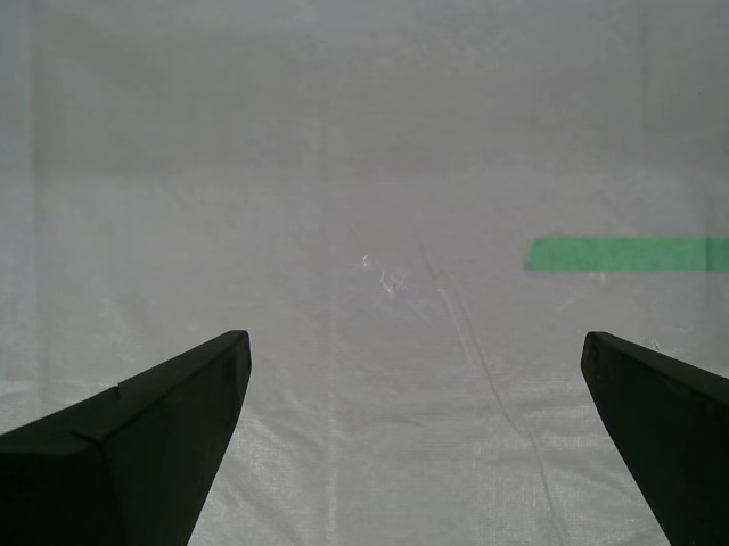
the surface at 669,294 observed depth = 239 mm
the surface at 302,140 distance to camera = 252 mm
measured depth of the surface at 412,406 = 248 mm
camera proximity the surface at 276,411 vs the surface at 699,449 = the surface at 699,449
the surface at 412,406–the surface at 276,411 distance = 77 mm
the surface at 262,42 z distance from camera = 254 mm
